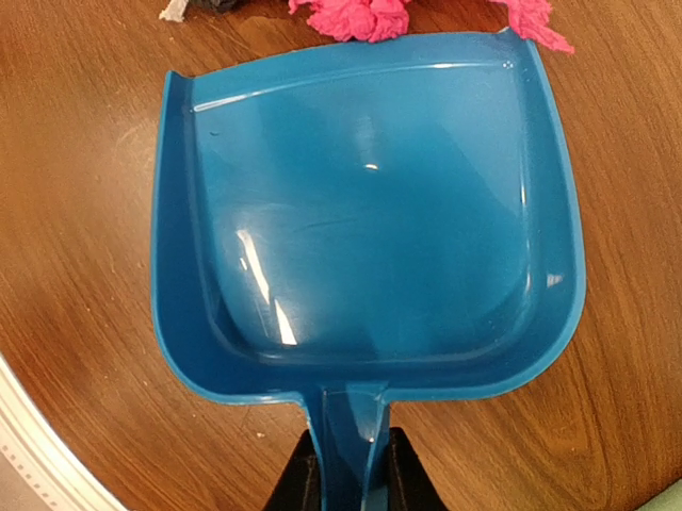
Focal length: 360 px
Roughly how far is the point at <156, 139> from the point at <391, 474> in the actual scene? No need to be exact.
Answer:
Straight line: 136mm.
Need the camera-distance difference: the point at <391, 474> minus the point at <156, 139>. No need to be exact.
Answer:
Around -57mm, I think.
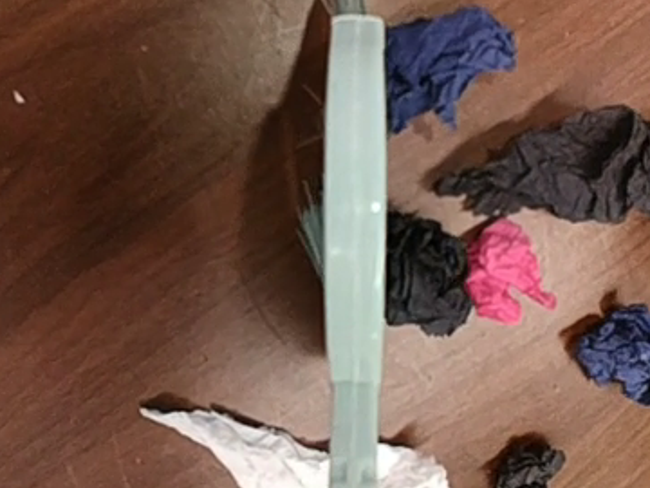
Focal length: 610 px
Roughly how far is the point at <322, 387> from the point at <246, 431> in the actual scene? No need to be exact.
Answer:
Straight line: 31mm.
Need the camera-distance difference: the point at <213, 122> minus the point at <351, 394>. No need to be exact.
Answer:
Around 87mm, I think.
